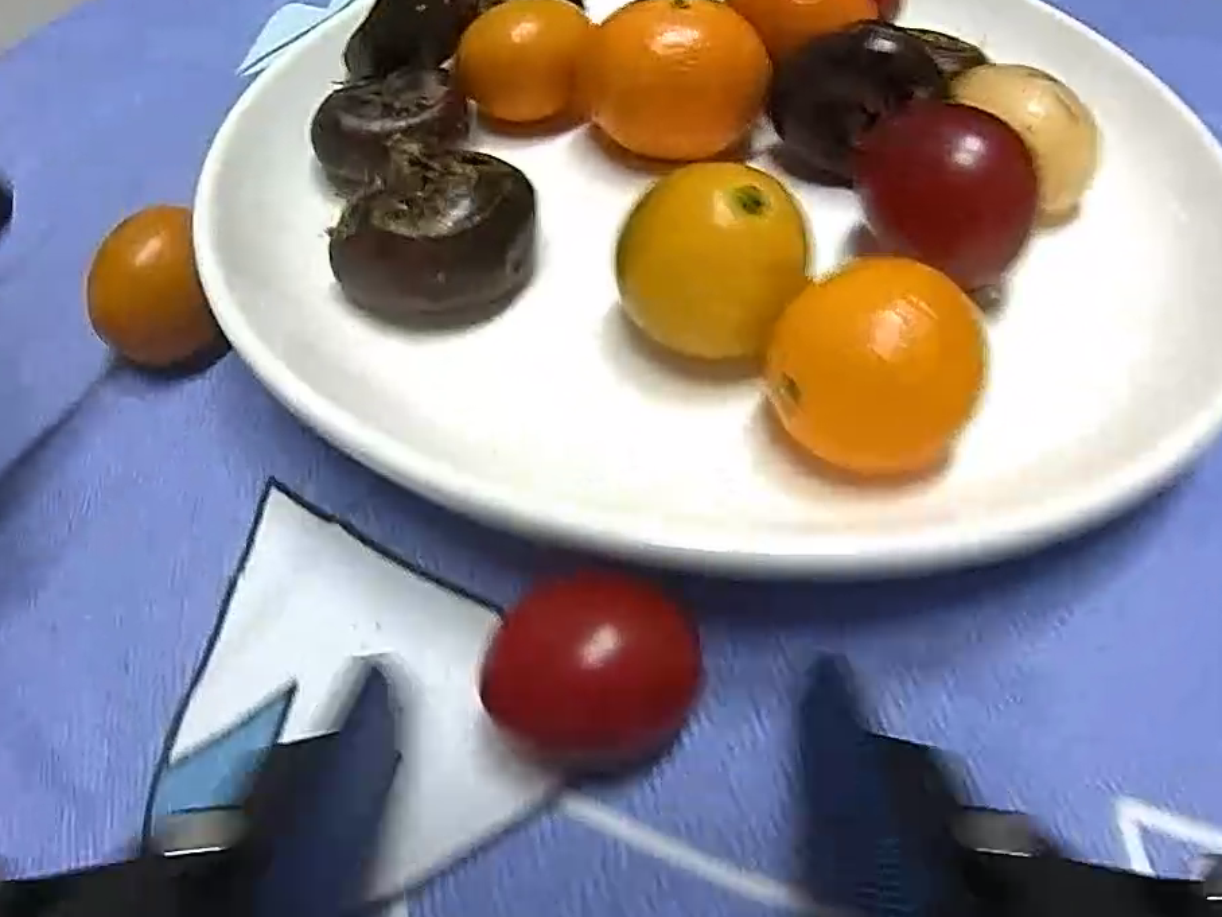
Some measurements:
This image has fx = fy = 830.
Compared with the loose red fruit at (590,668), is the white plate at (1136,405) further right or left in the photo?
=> Right
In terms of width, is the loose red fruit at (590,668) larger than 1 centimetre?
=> Yes
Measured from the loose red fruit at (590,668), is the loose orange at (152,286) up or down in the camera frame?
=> Up
